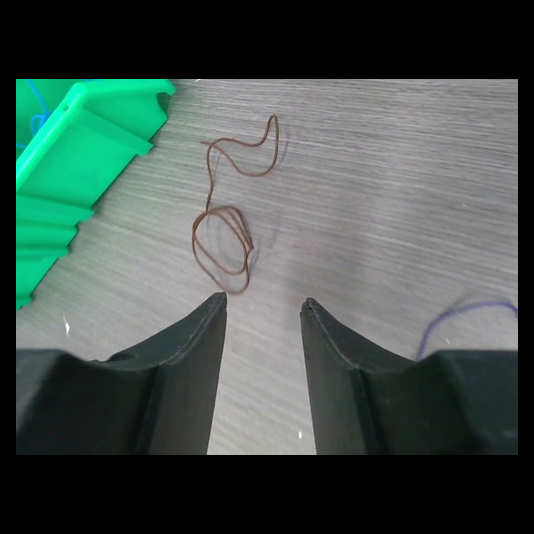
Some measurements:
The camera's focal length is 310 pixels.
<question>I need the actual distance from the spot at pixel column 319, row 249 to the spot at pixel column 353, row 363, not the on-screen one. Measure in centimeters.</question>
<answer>Around 14.9 cm, point to point.</answer>
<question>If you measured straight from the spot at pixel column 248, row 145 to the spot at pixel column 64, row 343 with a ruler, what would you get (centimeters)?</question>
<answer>Somewhere around 28.9 cm.</answer>
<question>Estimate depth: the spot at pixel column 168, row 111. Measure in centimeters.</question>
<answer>It's 26.4 cm away.</answer>
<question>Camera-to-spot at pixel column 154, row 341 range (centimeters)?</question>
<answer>8.9 cm or so.</answer>
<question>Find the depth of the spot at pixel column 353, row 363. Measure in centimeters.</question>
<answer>Its depth is about 7.0 cm.</answer>
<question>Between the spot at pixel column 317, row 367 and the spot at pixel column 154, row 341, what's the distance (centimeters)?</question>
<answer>~5.4 cm</answer>
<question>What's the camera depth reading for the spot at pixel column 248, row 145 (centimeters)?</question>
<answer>Maybe 23.3 cm.</answer>
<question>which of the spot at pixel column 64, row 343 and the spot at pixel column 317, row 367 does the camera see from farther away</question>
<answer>The spot at pixel column 64, row 343 is further.</answer>
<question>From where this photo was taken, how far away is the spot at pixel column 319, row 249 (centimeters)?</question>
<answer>Looks like 21.4 cm.</answer>
